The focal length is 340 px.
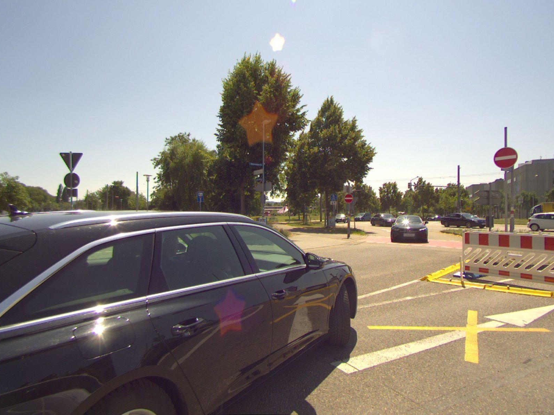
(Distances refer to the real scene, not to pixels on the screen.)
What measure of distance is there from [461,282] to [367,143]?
26.8 metres

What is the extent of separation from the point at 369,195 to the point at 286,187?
34039mm

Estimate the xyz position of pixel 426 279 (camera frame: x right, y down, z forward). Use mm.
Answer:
(3282, 1524, 7714)

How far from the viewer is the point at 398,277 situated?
777 cm

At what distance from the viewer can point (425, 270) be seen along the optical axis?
8.67 metres

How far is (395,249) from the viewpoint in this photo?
13705 mm

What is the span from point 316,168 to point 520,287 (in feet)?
77.4

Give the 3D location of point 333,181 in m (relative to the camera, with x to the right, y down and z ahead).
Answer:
(4.89, -2.25, 30.23)

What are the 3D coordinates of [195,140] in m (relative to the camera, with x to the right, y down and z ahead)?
(-11.08, -8.65, 45.53)

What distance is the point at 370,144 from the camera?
106 ft

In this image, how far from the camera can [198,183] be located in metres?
42.3

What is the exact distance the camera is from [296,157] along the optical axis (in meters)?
31.7

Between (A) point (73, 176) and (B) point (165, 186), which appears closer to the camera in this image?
(A) point (73, 176)

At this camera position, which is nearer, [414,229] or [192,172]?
[414,229]

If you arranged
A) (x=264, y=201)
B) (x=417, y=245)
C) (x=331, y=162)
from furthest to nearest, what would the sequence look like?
(x=331, y=162) > (x=264, y=201) > (x=417, y=245)

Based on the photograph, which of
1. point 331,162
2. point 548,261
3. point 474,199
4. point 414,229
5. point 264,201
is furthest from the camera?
point 331,162

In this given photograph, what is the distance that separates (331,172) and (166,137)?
31.7m

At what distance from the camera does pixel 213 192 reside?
39978 millimetres

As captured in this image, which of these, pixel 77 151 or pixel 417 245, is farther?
pixel 417 245

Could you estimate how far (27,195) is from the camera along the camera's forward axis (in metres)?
38.4

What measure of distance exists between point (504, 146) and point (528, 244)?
13.9 ft

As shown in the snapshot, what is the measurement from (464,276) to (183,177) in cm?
3788

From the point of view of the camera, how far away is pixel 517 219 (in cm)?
3037
